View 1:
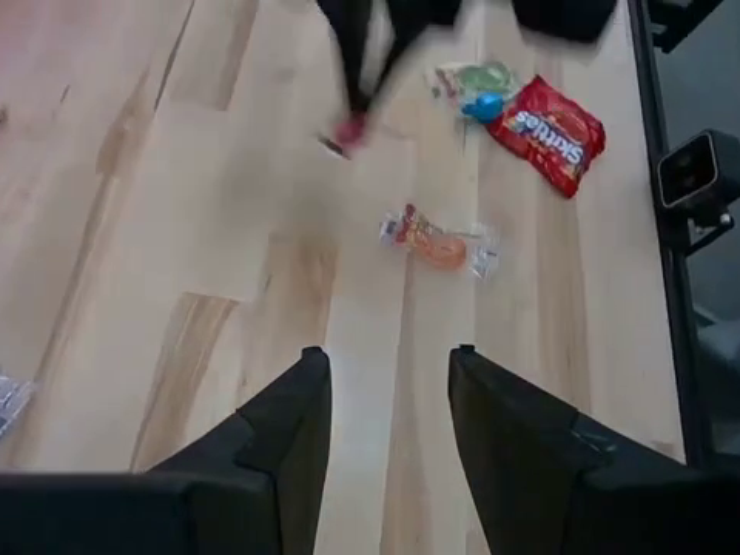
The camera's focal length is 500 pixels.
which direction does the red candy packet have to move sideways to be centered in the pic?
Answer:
Left
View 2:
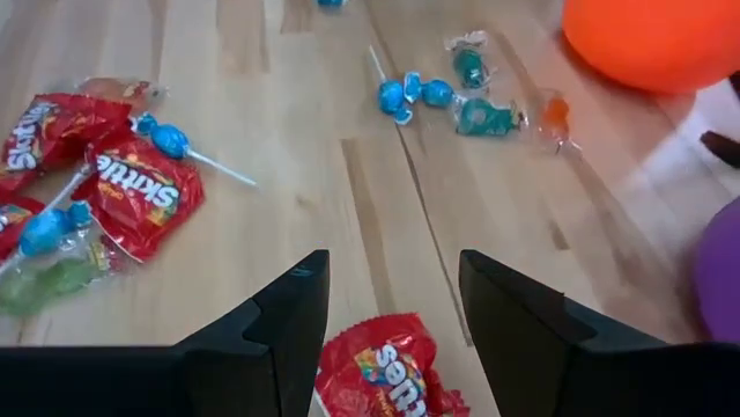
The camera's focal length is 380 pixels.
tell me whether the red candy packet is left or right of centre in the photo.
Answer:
Left
